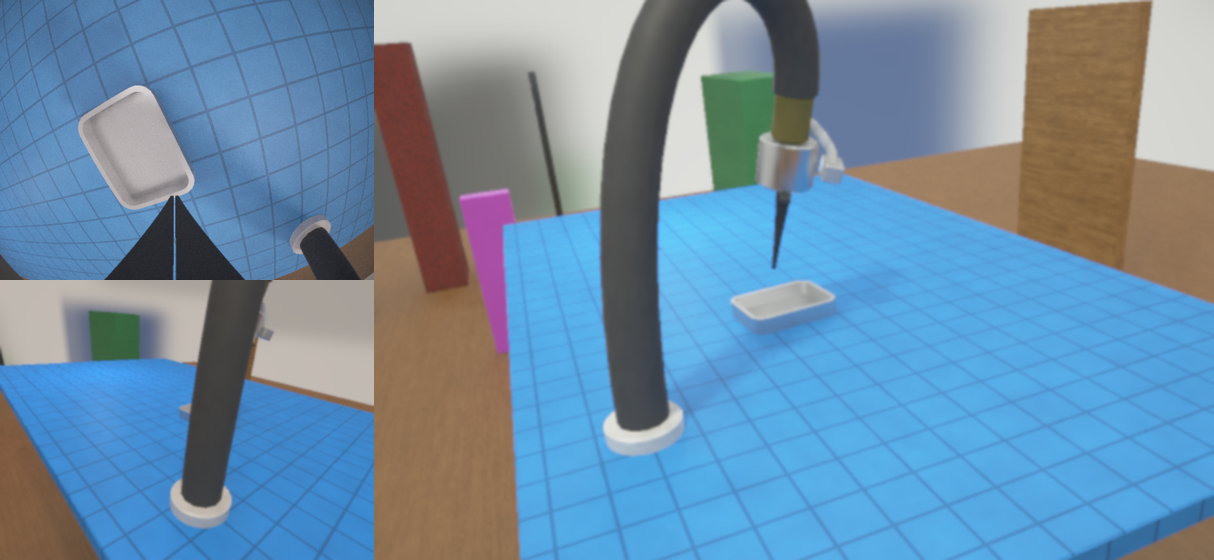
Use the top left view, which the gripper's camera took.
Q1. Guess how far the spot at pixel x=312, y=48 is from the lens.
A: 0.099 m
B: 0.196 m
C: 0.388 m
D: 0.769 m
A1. B

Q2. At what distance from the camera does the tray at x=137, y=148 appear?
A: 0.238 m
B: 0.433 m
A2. A

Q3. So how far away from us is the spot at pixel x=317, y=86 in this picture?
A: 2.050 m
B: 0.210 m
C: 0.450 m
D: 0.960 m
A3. B

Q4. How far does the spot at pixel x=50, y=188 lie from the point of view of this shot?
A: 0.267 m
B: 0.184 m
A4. A

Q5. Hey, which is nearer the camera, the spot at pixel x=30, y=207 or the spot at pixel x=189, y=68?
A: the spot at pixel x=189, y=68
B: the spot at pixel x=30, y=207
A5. A

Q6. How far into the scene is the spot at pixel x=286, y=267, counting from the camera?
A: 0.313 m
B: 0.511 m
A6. A

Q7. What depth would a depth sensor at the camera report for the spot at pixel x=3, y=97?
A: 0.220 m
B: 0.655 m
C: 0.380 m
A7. A

